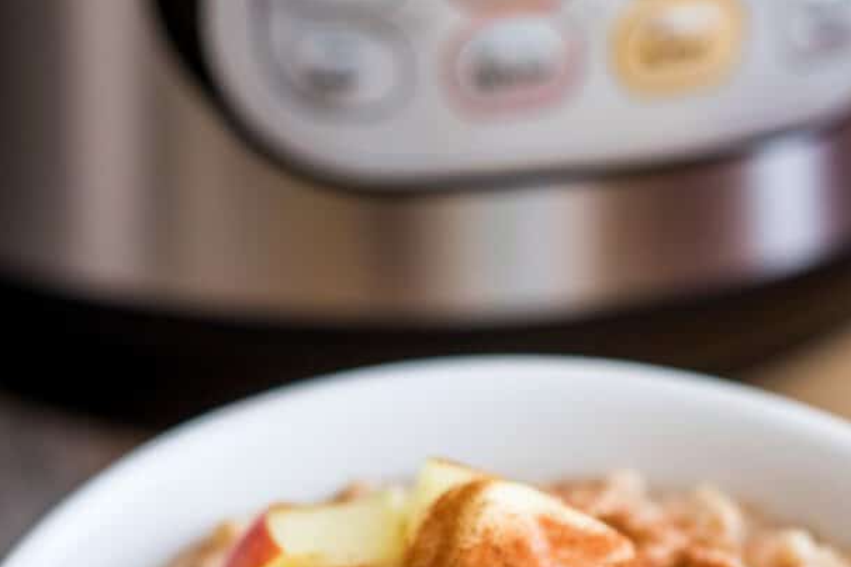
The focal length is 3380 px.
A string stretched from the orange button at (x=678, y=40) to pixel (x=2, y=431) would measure 6.0 inches.
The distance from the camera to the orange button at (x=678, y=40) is 22.4 inches.
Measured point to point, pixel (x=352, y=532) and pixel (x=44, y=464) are 5.9 inches apart.
